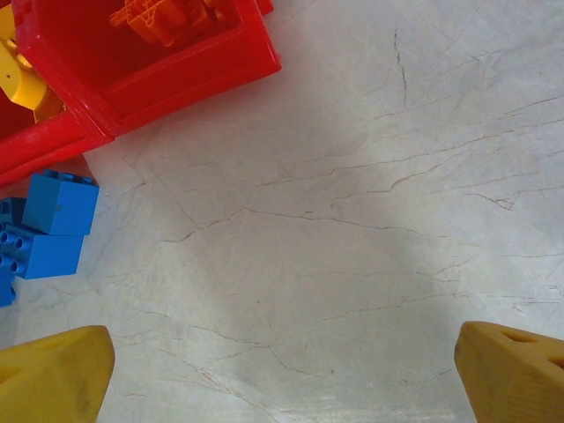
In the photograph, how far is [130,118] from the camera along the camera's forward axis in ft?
0.705

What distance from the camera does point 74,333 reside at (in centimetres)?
8.4

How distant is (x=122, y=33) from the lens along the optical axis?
0.786 ft

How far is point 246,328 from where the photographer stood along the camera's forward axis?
0.217 meters

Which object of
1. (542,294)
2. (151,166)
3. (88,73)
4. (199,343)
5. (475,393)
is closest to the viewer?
(475,393)

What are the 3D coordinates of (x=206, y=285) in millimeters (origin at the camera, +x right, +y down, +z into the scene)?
(-47, 48, 229)

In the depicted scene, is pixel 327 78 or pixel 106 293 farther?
pixel 106 293

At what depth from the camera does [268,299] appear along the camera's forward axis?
213 mm

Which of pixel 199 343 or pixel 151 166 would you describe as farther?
pixel 151 166

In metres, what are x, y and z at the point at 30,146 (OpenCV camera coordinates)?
(-0.172, -0.046, 0.238)

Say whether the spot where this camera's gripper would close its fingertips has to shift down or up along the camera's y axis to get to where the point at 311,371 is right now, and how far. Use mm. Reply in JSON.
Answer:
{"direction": "down", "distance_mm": 58}

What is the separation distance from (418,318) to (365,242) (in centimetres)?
4.8

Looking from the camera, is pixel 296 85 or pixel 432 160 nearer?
pixel 432 160

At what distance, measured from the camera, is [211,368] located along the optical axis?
223 millimetres

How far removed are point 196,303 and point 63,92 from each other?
5.98 inches

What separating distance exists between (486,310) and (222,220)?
0.158 m

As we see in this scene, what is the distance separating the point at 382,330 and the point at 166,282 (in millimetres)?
144

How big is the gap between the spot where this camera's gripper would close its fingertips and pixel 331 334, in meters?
0.115

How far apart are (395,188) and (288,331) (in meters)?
0.104

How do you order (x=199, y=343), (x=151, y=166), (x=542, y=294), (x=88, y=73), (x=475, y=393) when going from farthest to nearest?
(x=151, y=166), (x=199, y=343), (x=88, y=73), (x=542, y=294), (x=475, y=393)

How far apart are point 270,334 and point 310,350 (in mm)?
26

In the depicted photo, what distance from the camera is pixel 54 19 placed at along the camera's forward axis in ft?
0.628

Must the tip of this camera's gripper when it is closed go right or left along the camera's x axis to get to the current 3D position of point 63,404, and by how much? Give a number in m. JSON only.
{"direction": "left", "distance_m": 0.048}

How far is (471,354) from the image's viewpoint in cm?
8.7

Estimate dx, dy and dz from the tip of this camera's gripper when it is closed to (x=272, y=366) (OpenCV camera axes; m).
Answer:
(-0.005, 0.058, 0.116)

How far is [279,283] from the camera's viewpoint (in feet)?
0.694

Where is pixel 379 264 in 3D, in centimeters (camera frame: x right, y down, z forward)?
(5.6, 2.9, 19.2)
